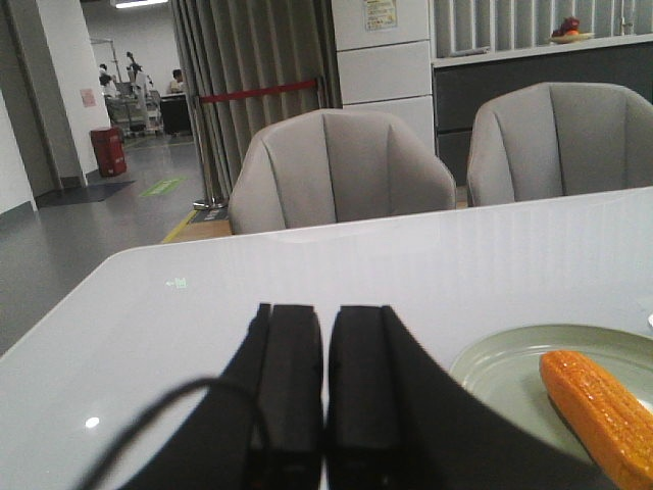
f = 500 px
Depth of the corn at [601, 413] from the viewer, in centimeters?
About 31.2 cm.
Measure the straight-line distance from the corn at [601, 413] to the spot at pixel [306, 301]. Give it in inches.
It comes to 13.9 in.
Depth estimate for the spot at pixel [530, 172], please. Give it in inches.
Close to 44.5 in.
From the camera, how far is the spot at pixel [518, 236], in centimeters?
Its depth is about 72.4 cm.
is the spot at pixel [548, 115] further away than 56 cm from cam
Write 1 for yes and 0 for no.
1
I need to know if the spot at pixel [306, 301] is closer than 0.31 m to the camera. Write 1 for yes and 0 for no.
0
